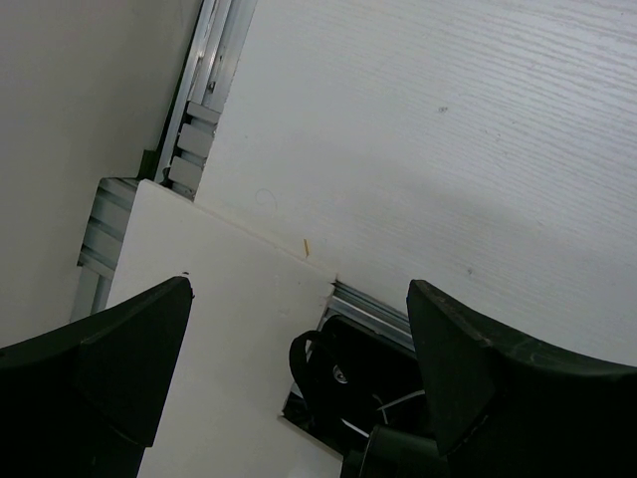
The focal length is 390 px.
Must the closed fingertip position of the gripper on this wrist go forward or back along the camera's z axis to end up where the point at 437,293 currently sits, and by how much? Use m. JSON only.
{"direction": "back", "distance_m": 0.027}

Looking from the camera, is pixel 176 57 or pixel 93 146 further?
pixel 176 57

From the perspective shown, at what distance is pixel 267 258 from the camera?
0.971ft

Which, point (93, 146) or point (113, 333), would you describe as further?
point (93, 146)

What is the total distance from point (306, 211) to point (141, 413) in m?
0.195

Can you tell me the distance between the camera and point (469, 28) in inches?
9.11

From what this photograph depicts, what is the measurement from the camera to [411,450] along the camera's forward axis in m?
0.160

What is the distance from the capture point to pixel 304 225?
28.7cm

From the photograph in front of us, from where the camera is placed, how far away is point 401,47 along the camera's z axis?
0.809ft

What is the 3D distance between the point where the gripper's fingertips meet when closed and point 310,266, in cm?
13.5

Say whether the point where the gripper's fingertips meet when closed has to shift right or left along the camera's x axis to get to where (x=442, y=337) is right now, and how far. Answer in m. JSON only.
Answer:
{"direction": "right", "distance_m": 0.041}

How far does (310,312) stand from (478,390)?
0.210 metres

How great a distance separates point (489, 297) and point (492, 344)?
0.182 metres

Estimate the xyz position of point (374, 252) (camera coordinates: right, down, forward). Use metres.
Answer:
(0.044, 0.007, 0.271)

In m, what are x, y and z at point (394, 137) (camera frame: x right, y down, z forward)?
(0.055, -0.069, 0.256)

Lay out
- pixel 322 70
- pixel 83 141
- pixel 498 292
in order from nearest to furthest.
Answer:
pixel 498 292 < pixel 322 70 < pixel 83 141

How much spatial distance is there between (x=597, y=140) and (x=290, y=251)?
20.3 centimetres

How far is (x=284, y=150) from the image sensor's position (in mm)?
285

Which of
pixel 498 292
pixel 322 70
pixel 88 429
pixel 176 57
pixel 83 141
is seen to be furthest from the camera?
pixel 176 57

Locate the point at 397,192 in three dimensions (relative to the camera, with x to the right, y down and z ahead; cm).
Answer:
(5.8, -3.3, 26.0)

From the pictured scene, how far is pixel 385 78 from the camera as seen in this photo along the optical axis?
25.3 centimetres

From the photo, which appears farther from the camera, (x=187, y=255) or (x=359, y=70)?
(x=187, y=255)

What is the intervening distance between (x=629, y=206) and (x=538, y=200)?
0.045 m

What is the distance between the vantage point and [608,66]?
0.210 meters

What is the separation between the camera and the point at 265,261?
29.7 cm

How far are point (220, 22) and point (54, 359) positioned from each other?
31.1cm

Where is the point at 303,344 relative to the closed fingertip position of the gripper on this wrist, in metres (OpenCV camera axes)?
(0.000, 0.048, 0.100)
